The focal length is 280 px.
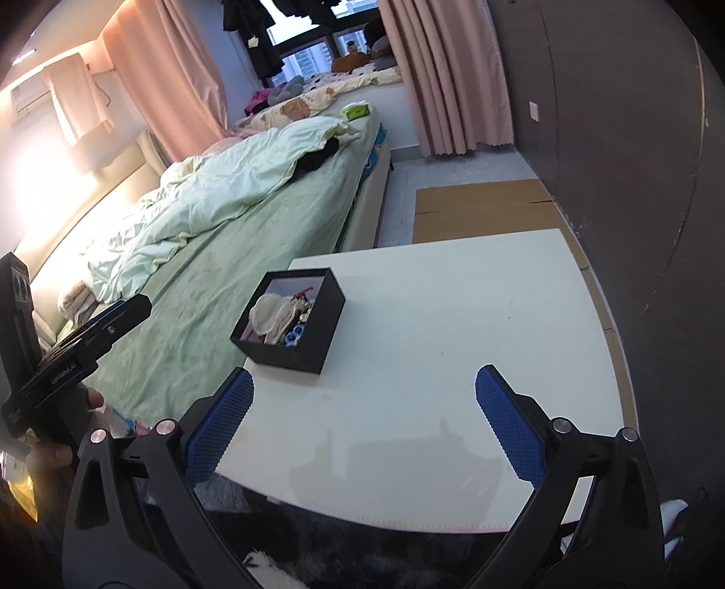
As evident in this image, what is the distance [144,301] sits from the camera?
6.05 inches

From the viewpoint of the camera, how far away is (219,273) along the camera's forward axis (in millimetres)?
555

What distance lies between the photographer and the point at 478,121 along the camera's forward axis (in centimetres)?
134.6

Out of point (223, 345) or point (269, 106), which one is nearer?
point (223, 345)

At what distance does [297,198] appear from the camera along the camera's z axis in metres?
0.699

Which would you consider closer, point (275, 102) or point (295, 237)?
point (295, 237)

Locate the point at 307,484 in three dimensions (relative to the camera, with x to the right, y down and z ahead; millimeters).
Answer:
(-54, 188, 220)

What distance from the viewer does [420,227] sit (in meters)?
1.198

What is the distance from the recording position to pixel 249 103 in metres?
2.019

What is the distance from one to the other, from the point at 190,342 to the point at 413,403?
403mm

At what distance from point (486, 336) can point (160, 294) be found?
2.449ft

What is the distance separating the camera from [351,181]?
859 mm

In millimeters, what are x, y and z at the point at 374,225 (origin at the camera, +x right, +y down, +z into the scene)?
(45, -253, 1064)

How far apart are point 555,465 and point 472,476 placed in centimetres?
18.4

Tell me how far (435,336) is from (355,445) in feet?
0.472

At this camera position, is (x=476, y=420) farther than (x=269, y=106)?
No

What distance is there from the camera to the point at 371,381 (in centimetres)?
28.6

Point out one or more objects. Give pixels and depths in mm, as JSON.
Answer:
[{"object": "box", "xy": [290, 319], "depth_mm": 319}]
